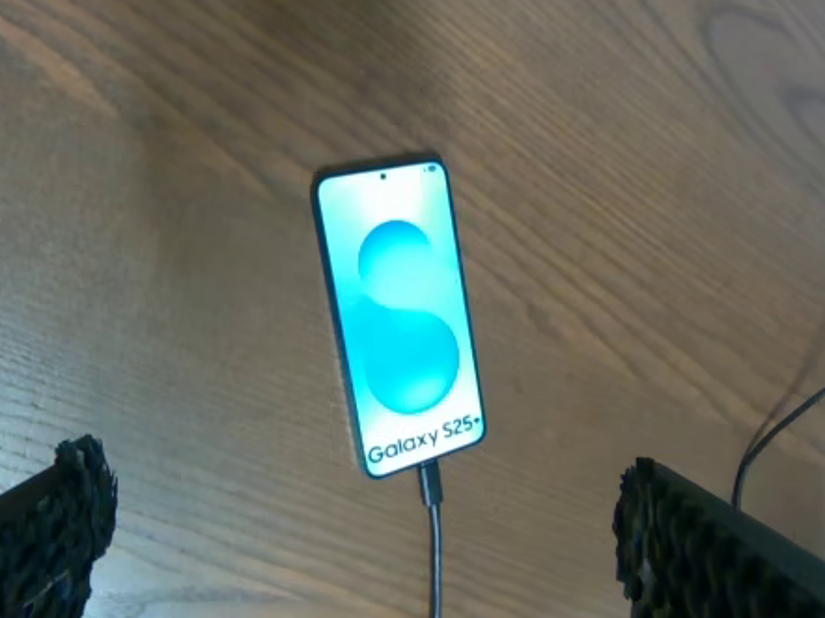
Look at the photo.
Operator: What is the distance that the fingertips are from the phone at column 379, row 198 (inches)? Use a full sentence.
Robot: The separation between the fingertips and the phone at column 379, row 198 measures 8.8 inches.
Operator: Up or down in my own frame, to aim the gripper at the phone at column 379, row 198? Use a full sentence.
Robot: To aim directly at the phone at column 379, row 198, the end effector must shift, in its own frame, down.
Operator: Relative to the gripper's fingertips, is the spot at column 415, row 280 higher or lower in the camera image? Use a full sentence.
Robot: In the camera image, the spot at column 415, row 280 appears higher than the gripper's fingertips.
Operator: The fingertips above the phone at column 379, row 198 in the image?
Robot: No.
